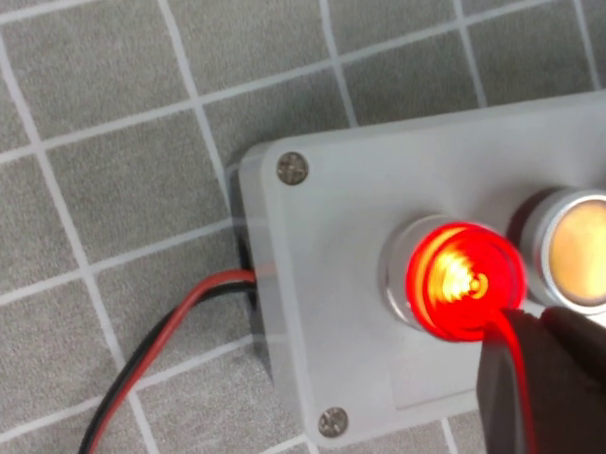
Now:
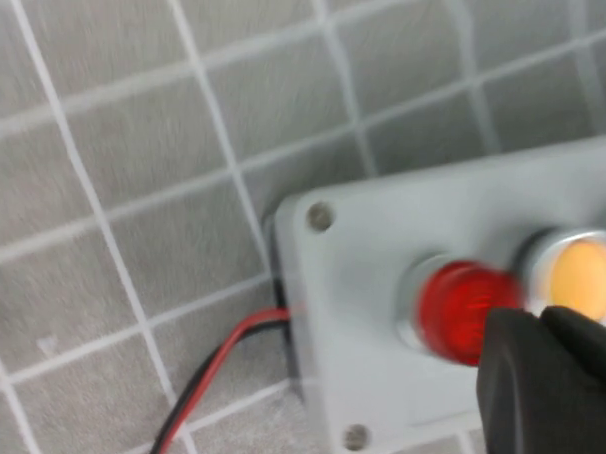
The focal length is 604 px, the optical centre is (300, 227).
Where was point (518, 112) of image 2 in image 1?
[510, 59]
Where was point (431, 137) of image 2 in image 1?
[416, 80]
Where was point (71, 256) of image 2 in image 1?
[2, 190]
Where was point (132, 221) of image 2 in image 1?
[75, 153]
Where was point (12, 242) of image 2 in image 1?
out of view
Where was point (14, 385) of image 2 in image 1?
out of view
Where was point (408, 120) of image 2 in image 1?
[393, 59]
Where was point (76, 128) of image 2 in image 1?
[10, 39]
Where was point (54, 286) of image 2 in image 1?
out of view
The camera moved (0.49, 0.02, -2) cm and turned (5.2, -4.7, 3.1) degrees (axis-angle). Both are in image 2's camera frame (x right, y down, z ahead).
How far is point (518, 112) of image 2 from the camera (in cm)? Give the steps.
Same point in image 1: (510, 59)
Lens distortion: small
With the camera's turn undone = (510, 59) rotated by (-5.2, 4.7, -3.1) degrees = (554, 100)
Parallax in x = 554 - 518 = 36 px
Pixels from centre = 554 - 300 = 254 px
Depth = (focal length · move right - pixels from centre · move ahead) / parallax = (604 · 0.49 - 254 · (-2)) / 36 = (295.96 - (-508)) / 36 = 803.96 / 36 = 22.3 cm
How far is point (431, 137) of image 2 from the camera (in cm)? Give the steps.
Same point in image 1: (416, 80)
Lens distortion: small
With the camera's turn undone = (416, 80) rotated by (-5.2, 4.7, -3.1) degrees = (459, 127)
Parallax in x = 459 - 431 = 28 px
Pixels from centre = 459 - 300 = 159 px
Depth = (focal length · move right - pixels from centre · move ahead) / parallax = (604 · 0.49 - 159 · (-2)) / 28 = (295.96 - (-318)) / 28 = 613.96 / 28 = 21.9 cm
